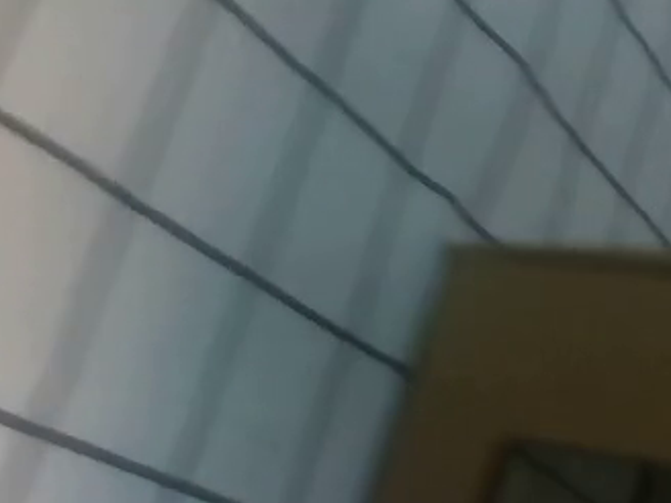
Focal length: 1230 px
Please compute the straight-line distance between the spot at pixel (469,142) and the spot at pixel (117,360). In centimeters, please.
Somewhere around 13.3 centimeters.

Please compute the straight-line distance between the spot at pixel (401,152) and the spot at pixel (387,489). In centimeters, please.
Somewhere around 8.4 centimeters.

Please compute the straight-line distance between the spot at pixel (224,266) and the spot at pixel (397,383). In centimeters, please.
Somewhere around 7.1 centimeters.

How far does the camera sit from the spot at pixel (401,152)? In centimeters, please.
Estimated at 31.1 centimeters.

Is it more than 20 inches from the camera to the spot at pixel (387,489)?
nope

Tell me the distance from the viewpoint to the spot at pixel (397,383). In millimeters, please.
Somewhere near 313 millimeters.

